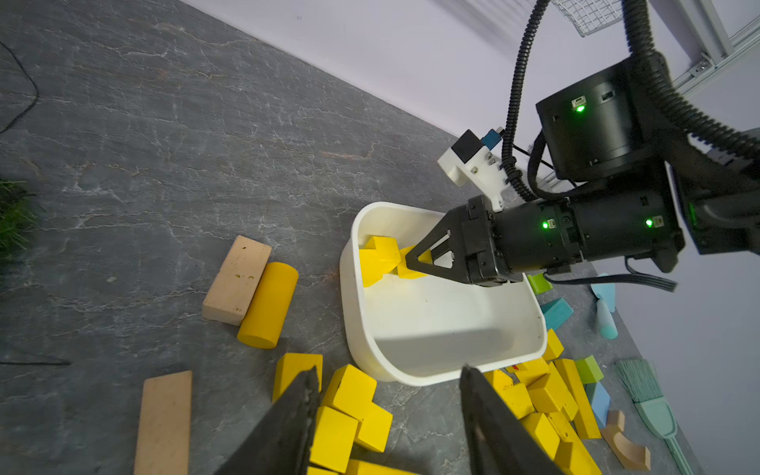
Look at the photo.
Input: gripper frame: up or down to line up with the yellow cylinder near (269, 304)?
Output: down
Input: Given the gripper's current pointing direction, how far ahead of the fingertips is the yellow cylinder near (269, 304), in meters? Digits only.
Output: 0.103
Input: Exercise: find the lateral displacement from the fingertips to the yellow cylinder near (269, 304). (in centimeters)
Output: 9.0 to the left
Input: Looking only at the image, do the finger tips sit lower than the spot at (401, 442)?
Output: no
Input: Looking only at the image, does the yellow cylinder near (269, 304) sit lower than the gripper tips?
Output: no
